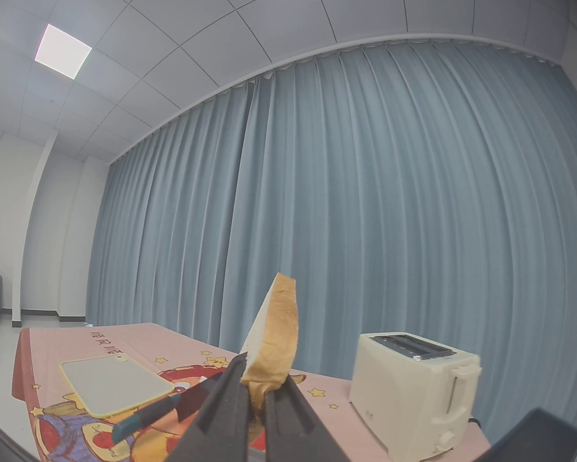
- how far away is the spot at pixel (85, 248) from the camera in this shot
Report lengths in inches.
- 92.5 in
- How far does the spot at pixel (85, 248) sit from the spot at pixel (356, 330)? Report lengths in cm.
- 393.2 cm
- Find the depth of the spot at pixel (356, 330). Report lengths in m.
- 0.906 m
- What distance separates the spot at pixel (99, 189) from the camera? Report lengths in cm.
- 266.9 cm
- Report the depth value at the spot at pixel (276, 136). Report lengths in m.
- 1.409 m
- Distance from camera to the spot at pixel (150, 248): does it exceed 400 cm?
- no
